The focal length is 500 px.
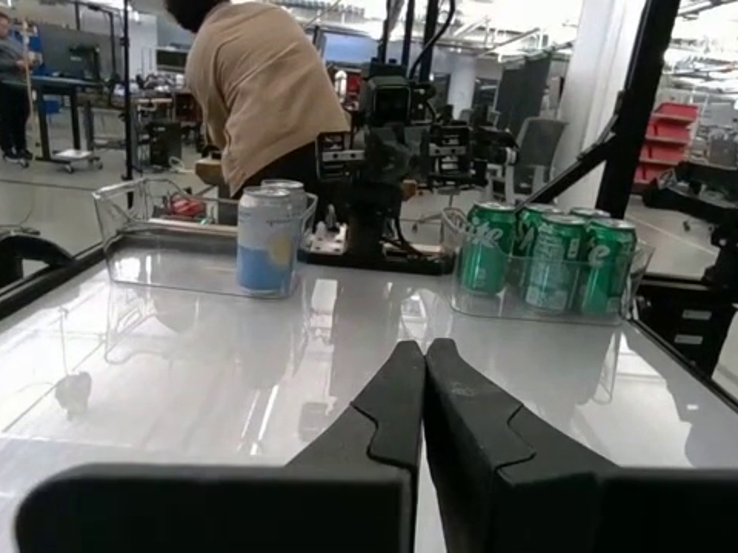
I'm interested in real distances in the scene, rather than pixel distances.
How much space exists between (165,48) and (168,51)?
4.3 cm

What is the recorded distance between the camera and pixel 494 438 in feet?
0.212

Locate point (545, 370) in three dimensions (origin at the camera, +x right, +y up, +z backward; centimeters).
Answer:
(18.4, -9.9, -51.4)

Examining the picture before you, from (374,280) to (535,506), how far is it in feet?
2.251

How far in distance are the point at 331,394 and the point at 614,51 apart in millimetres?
4225

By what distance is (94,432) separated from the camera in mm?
366

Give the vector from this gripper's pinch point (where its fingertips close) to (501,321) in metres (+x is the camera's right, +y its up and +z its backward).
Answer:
(0.155, -0.037, -0.516)

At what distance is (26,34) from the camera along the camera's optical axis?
4.423m

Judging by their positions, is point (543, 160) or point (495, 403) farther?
point (543, 160)

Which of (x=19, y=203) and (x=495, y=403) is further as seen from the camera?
(x=19, y=203)

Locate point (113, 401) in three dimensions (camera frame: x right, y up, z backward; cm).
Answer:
(-20.6, -10.1, -40.2)

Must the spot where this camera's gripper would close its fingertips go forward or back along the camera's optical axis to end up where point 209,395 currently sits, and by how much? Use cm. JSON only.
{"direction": "forward", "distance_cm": 31.3}

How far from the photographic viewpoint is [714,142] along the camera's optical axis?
3.799 m

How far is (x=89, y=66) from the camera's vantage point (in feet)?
15.575

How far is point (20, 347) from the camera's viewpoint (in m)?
0.465

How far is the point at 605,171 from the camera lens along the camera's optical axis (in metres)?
0.726

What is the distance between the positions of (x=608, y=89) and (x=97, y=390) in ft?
13.997

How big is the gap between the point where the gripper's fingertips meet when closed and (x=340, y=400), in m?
0.338

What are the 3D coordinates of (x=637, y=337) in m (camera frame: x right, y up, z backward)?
(0.340, -0.077, -0.620)

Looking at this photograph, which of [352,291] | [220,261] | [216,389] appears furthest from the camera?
[220,261]

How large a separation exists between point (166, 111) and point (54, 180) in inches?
48.82

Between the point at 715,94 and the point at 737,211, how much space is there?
3.980 metres

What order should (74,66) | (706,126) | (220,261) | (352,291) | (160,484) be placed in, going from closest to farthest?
1. (160,484)
2. (352,291)
3. (220,261)
4. (706,126)
5. (74,66)

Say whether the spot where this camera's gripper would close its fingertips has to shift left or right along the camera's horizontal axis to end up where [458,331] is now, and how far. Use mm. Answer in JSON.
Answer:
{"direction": "right", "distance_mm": 94}

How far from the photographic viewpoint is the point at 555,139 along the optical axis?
3.936m

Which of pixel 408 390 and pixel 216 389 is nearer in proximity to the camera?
pixel 408 390

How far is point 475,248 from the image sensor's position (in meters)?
0.679
